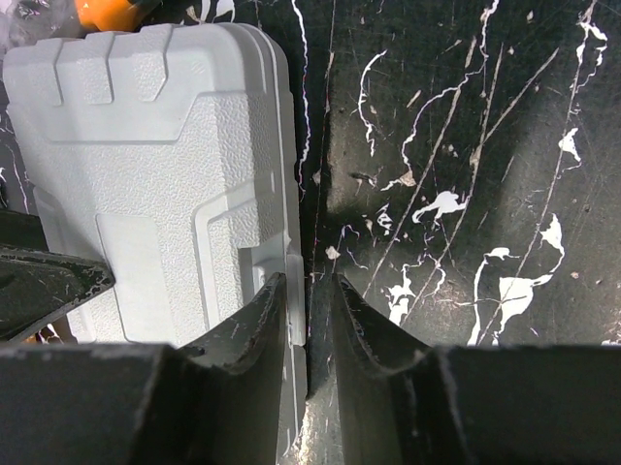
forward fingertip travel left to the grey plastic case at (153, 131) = 3.4 cm.
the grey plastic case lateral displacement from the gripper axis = Left by 5.5 cm.
